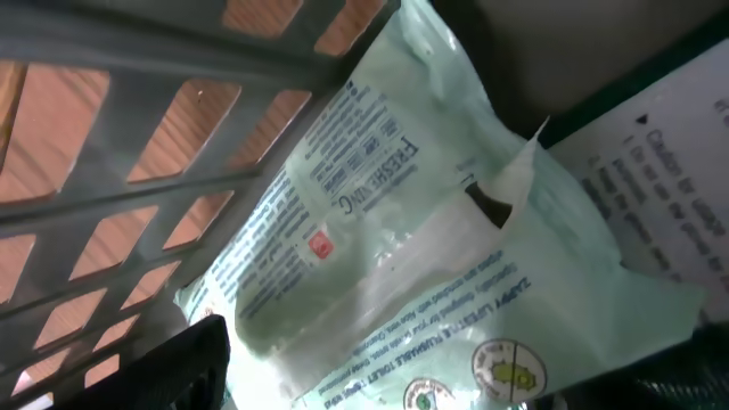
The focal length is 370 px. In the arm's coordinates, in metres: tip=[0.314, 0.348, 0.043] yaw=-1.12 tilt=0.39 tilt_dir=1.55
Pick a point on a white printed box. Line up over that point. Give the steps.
White printed box: pixel (672, 182)
Spot straight below the gripper: (363, 336)
Error right in the image ≈ 0.060 m
Error up in the image ≈ 0.044 m
Image right, in the arm's axes = (cos(yaw), sin(yaw)) = (cos(-1.12), sin(-1.12)) = (0.436, -0.900)
Image up, in the arm's axes = (-sin(yaw), cos(yaw)) = (0.900, 0.436)
Move = error right × image right + error up × image up = 0.060 × (0.436, -0.900) + 0.044 × (0.900, 0.436) = (0.066, -0.035) m
Goal = tip + move = (0.314, 0.348) + (0.066, -0.035) = (0.380, 0.313) m
Distance to move = √(0.066² + (-0.035)²) = 0.075 m
Lined up already (within 0.02 m)? 0.075 ≥ 0.02, so no
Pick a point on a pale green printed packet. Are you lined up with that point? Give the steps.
Pale green printed packet: pixel (410, 239)
Spot straight below the gripper: (363, 336)
Error right in the image ≈ 0.013 m
Error up in the image ≈ 0.031 m
Image right, in the arm's axes = (cos(yaw), sin(yaw)) = (cos(-1.12), sin(-1.12)) = (0.436, -0.900)
Image up, in the arm's axes = (-sin(yaw), cos(yaw)) = (0.900, 0.436)
Move = error right × image right + error up × image up = 0.013 × (0.436, -0.900) + 0.031 × (0.900, 0.436) = (0.034, 0.002) m
Goal = tip + move = (0.314, 0.348) + (0.034, 0.002) = (0.348, 0.350) m
Distance to move = √(0.034² + 0.002²) = 0.034 m
Lined up (within 0.02 m)? 0.034 ≥ 0.02, so no
